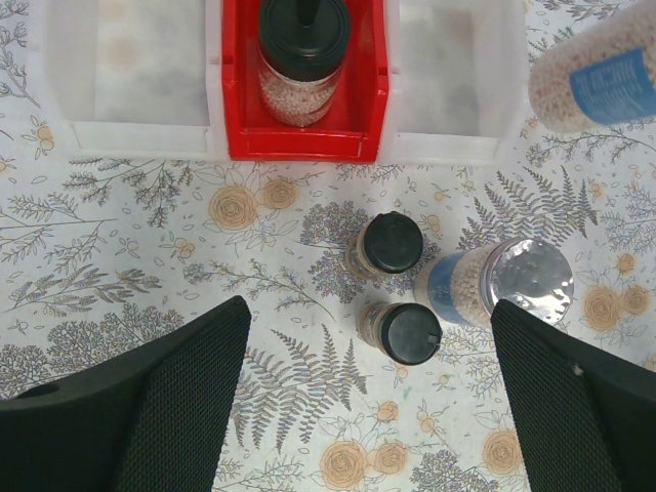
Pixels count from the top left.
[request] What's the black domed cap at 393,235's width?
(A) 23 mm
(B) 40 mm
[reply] (B)
